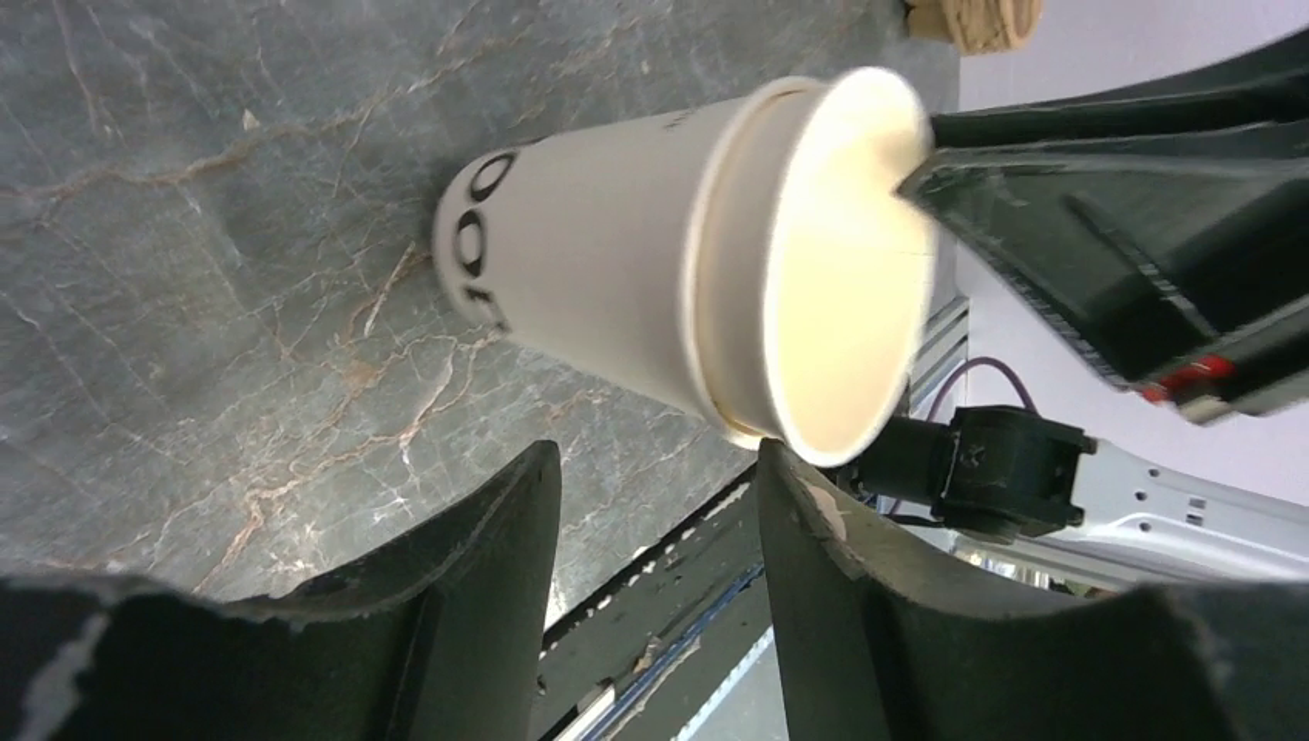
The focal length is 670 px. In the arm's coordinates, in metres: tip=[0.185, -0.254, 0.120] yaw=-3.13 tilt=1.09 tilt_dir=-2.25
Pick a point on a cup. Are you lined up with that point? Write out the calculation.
Cup: at (689, 247)
Spot straight below the gripper: (393, 401)
Error right in the picture ≈ -0.006 m (as if seen from straight overhead; perspective puts the point's pixel right of the landing spot)
Error up in the picture ≈ 0.045 m
Picture right, in the arm's axes = (cos(yaw), sin(yaw)) = (cos(-3.13), sin(-3.13)) = (-1.000, -0.012)
Picture up, in the arm's axes = (-sin(yaw), cos(yaw)) = (0.012, -1.000)
Move = error right * picture right + error up * picture up = -0.006 * (-1.000, -0.012) + 0.045 * (0.012, -1.000) = (0.007, -0.045) m
Target = tip + move = (0.185, -0.254) + (0.007, -0.045) = (0.192, -0.299) m
Length of the move = sqrt(0.007^2 + (-0.045)^2) = 0.046 m
Lined up (within 0.02 m)? 0.046 >= 0.02, so no
